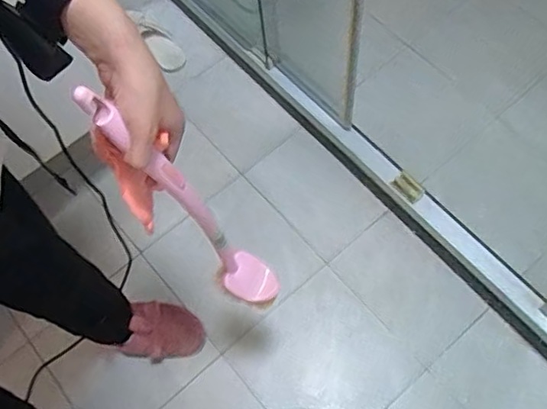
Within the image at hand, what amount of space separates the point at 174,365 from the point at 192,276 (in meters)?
0.20

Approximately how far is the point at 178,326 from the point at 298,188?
420 mm

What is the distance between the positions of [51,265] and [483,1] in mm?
1286

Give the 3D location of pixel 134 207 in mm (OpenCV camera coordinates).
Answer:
(-135, 3, 534)

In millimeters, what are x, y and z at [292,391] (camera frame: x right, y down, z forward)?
(40, 387, 1132)

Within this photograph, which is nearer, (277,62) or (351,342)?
(351,342)

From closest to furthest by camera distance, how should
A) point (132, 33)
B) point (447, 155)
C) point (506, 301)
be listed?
point (132, 33)
point (506, 301)
point (447, 155)

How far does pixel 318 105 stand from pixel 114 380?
774mm

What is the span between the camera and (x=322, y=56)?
4.364 feet

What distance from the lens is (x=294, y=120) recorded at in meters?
1.35

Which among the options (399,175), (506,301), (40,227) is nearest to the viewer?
(40,227)

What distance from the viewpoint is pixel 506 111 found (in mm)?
1387

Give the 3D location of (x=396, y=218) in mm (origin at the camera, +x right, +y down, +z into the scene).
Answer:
(278, 32, 1244)

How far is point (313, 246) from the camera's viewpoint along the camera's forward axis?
1250 mm

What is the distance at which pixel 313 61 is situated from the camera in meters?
1.33

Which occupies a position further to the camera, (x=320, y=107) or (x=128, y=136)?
(x=320, y=107)

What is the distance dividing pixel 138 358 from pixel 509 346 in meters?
0.78

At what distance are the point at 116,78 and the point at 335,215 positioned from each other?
878 millimetres

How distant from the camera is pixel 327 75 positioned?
131.0 cm

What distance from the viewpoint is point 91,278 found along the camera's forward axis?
934mm

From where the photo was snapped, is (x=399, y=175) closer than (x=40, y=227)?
No

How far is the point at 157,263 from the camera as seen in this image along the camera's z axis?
1.25m

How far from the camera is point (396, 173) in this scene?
1234mm
